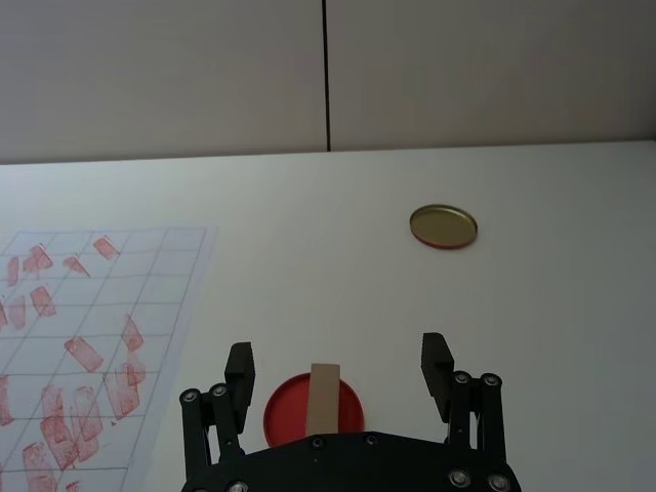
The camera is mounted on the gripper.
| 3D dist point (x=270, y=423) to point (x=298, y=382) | 33 mm |
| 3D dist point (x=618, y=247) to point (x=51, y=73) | 626 mm |
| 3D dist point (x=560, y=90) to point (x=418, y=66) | 186 mm |
